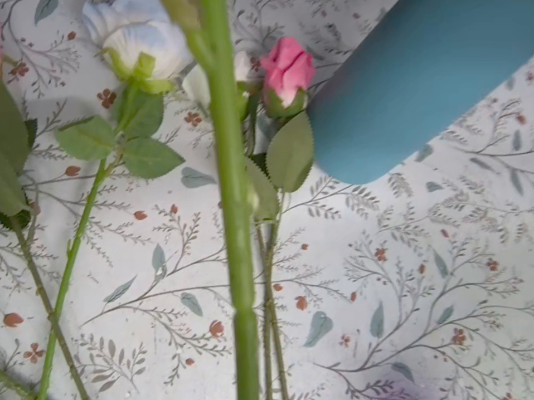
Input: Give your best guess for how wide the pink ruffled bloom at (287,64) is.
Output: 4.7 cm
